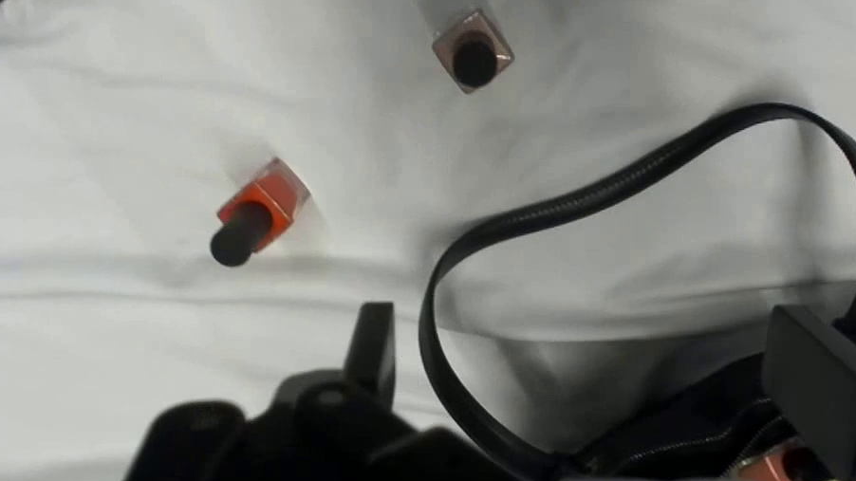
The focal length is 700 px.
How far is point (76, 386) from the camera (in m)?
0.403
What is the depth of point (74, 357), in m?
0.396
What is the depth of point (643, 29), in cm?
32.8
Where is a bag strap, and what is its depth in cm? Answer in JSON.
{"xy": [550, 213], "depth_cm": 35.9}
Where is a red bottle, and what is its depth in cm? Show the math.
Position in the image: (260, 211)
Edge pixels: (235, 195), (275, 238)
Apparent span = sqrt((275 - 235)**2 + (238 - 195)**2) = 59 px
Real span ~ 2.7 cm
Distance from the camera = focal length * real span / apparent span = 700 * 2.7 / 59 = 32.0 cm
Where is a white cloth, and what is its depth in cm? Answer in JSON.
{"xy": [214, 45], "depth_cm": 33.2}
